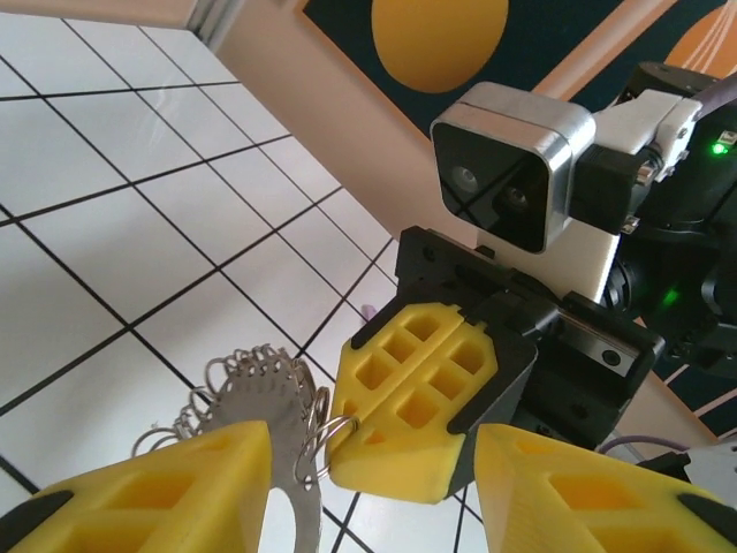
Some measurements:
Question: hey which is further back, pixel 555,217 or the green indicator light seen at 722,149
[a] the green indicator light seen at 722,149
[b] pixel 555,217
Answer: a

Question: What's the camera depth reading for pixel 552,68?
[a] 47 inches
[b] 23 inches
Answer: b

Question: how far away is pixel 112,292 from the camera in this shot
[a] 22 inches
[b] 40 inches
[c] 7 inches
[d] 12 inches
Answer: d

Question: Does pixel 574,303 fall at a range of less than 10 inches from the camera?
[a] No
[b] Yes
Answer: b

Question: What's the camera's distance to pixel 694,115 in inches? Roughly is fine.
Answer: 5 inches

